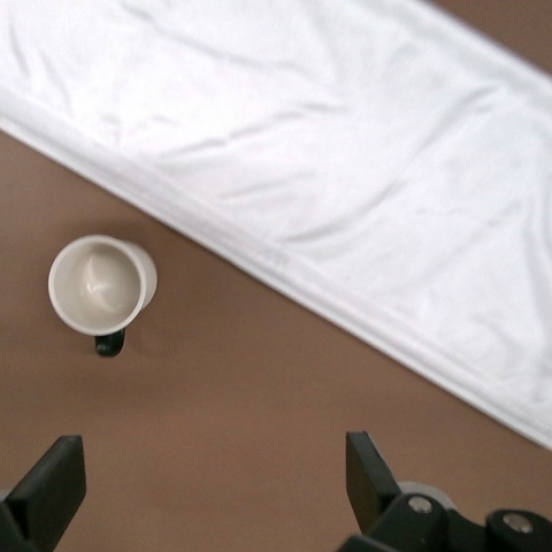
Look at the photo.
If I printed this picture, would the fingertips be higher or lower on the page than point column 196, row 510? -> The fingertips are higher in the picture.
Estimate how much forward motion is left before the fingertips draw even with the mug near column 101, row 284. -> The mug near column 101, row 284 is 35.0 cm ahead.
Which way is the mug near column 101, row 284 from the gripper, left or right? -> Left, as far as I can tell.
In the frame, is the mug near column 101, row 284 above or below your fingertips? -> The mug near column 101, row 284 appears above the fingertips in the frame.
